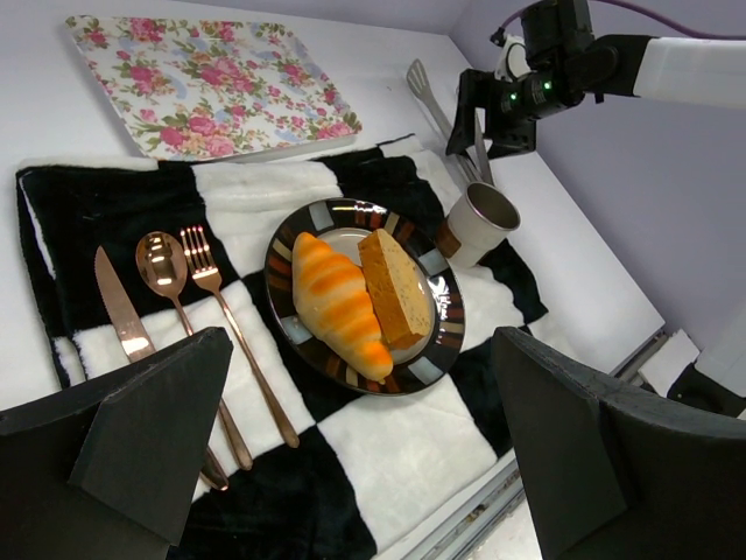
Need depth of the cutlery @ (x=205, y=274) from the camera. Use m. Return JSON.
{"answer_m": 0.403}
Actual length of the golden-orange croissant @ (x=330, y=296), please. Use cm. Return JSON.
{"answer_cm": 13.6}
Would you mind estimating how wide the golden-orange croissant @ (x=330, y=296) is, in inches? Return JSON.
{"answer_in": 2.4}
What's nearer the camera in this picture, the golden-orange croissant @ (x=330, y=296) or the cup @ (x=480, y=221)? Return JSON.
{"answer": "golden-orange croissant"}
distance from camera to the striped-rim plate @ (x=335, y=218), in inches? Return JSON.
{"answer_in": 19.3}
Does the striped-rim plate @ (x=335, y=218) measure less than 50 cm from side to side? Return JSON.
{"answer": true}
